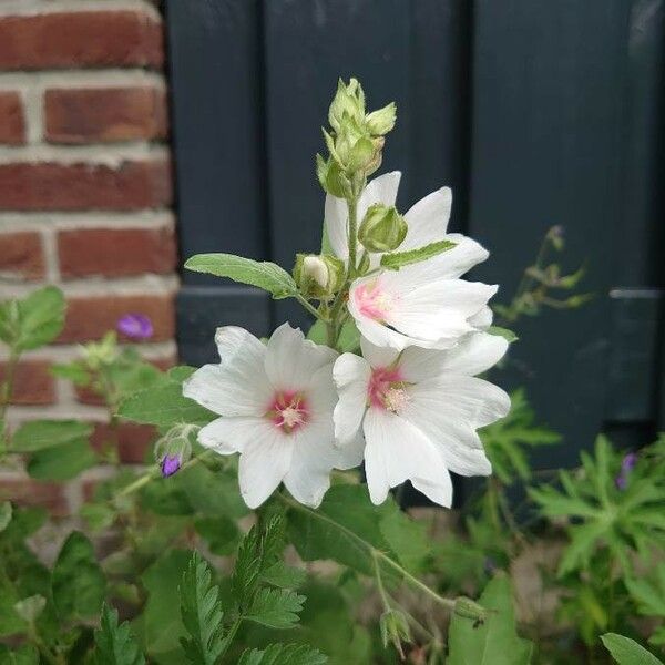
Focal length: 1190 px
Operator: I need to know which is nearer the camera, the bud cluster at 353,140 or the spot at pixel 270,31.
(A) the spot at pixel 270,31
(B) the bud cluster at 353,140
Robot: B
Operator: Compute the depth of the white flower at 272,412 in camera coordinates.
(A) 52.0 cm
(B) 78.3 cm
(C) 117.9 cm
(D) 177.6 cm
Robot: A
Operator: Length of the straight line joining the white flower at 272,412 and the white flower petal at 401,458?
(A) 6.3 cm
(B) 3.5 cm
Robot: A
